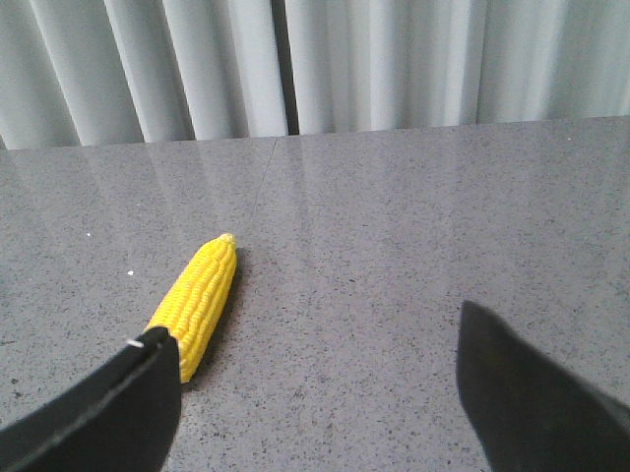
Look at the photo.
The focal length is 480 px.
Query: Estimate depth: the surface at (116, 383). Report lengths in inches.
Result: approx. 3 inches
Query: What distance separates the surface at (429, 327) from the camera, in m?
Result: approx. 0.41 meters
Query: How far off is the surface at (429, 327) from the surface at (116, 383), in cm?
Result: approx. 35 centimeters
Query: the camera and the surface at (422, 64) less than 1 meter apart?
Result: yes
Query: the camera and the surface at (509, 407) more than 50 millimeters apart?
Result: yes
